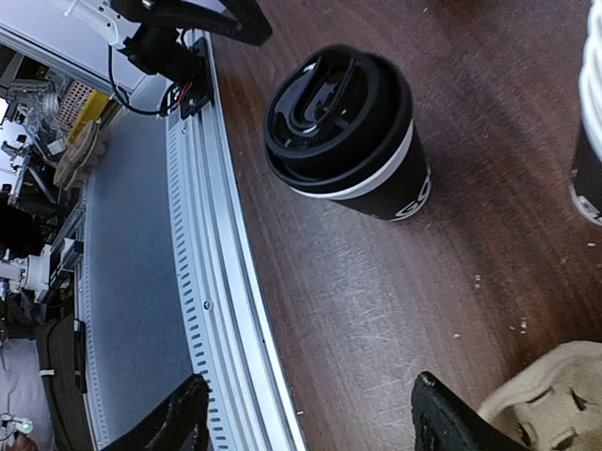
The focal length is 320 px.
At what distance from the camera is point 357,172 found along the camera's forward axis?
145 millimetres

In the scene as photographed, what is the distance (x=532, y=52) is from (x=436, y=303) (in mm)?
238

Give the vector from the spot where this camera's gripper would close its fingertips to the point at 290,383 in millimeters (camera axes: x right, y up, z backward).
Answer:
(-16, -92, -174)

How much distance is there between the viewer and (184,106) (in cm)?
47.6

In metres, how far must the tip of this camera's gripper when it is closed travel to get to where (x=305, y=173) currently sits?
0.103

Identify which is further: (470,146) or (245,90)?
(245,90)

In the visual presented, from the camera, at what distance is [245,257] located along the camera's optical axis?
33.0 centimetres

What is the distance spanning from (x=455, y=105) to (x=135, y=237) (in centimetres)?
48.6

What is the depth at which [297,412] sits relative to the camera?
0.835 feet

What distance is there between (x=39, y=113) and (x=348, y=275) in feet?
3.458

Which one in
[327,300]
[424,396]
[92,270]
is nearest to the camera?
[424,396]

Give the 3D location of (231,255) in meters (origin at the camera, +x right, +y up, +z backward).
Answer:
(-0.081, -0.035, -0.342)

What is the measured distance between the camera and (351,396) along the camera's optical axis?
233mm

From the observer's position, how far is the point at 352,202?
7.00 inches

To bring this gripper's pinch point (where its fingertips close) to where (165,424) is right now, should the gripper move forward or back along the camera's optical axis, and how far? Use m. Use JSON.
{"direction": "back", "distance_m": 0.030}

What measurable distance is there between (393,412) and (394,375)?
3.1 centimetres

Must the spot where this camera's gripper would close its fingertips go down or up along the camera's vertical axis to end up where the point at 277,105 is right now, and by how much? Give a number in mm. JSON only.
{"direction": "up", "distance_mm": 122}

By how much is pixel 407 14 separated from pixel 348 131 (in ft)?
0.848

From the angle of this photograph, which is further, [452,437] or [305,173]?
[305,173]

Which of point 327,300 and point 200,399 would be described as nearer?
point 200,399

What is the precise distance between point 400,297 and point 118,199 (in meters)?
0.552

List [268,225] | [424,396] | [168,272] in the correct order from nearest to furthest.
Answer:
[424,396] < [268,225] < [168,272]

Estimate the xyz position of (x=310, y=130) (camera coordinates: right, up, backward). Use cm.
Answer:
(0.2, 4.6, -15.3)

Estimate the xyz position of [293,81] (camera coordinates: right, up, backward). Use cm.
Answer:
(-0.7, 8.1, -17.1)

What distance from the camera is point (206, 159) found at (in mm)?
417

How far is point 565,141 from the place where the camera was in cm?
18.2

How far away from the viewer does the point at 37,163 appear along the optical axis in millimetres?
2624
